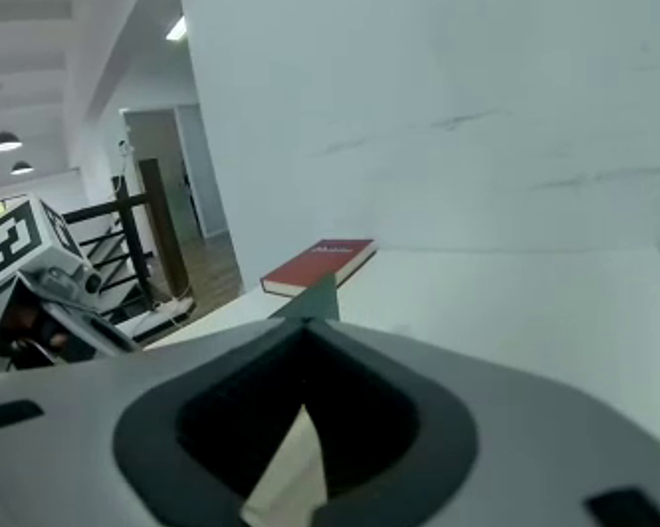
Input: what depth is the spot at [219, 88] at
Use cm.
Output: The spot at [219, 88] sits about 93.2 centimetres away.
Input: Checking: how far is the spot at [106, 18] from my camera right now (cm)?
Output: 135.3 centimetres from the camera.
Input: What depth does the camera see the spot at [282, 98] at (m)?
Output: Around 0.770 metres.
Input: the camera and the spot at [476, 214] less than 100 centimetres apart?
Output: Yes
